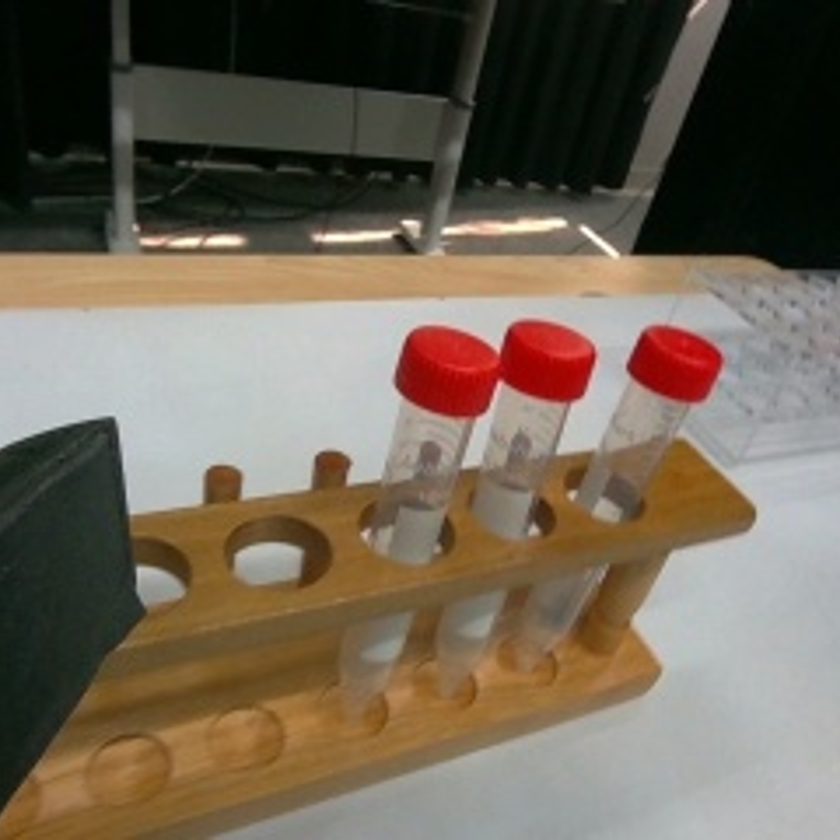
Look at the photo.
Swinging the camera right or left: which one points it more at the plastic tube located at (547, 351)? Answer: Right
Sorting detections by x descending, would the plastic tube come before or after an object sitting exactly at the image centre? Answer: Before
